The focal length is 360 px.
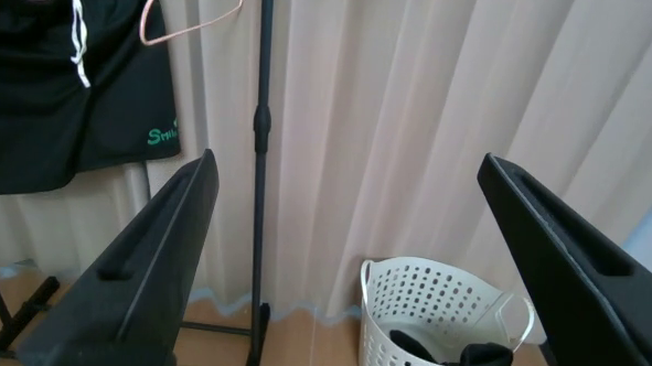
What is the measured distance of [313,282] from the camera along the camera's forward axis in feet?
4.11

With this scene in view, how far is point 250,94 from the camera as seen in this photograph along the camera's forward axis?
0.89 metres

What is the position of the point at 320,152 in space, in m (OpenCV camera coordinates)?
(-0.013, -0.084, 1.000)

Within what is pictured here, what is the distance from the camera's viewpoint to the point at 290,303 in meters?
1.29

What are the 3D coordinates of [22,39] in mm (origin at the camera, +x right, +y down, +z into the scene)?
(-496, -235, 579)

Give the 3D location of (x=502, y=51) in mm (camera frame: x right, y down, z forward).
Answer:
(385, -287, 780)

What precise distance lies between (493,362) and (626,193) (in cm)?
56.7

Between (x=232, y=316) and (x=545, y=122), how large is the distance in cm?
111.9

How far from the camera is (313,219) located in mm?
1129

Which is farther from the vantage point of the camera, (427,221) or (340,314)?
(340,314)

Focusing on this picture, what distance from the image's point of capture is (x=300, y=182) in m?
1.01

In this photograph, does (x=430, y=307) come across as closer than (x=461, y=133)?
No

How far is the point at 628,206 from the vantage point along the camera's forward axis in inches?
37.88

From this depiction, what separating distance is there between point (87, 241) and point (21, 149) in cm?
55.0

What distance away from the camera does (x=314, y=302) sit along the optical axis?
1287 millimetres

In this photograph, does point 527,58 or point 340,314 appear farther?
point 340,314

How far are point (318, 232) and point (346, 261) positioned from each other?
0.424 ft

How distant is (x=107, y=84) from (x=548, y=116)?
0.98 metres

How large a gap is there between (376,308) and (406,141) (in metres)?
0.59

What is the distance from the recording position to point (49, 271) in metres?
1.25

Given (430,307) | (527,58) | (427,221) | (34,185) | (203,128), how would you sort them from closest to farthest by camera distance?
1. (34,185)
2. (527,58)
3. (203,128)
4. (427,221)
5. (430,307)

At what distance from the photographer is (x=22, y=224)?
3.733 ft

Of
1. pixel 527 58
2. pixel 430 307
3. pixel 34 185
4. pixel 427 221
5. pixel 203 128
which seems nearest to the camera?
pixel 34 185
